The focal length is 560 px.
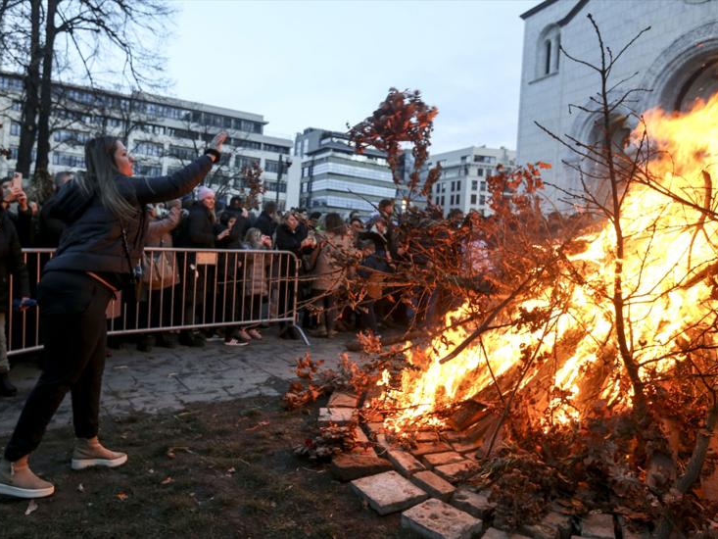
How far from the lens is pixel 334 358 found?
7.41 m

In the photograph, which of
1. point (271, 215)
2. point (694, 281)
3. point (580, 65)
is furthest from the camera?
point (580, 65)

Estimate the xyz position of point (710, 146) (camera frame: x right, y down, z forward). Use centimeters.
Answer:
(254, -89, 410)

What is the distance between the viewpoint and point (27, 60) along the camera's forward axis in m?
14.1

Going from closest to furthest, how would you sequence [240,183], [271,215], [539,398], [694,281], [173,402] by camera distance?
[694,281] → [539,398] → [173,402] → [271,215] → [240,183]

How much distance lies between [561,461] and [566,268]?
48.5 inches

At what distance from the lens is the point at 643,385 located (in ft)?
10.2

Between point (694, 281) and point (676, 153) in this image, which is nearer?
point (694, 281)

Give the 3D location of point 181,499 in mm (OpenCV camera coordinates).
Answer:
(-1007, 1303, 3160)

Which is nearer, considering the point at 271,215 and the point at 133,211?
the point at 133,211

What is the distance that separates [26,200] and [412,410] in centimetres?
507

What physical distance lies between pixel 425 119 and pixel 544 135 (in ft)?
67.9

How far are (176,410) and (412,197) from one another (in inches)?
120

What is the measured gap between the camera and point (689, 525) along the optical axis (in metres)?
2.72

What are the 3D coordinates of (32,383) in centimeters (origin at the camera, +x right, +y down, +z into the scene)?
(-331, 116, 561)

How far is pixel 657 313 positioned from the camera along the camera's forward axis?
3.84 metres

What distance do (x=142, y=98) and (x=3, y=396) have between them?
13.9 metres

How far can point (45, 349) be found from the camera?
3.28m

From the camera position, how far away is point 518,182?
21.0ft

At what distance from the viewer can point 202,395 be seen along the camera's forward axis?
17.7ft

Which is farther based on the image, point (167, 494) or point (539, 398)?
point (539, 398)

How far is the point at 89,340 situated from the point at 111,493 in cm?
90

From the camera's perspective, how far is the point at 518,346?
435 cm
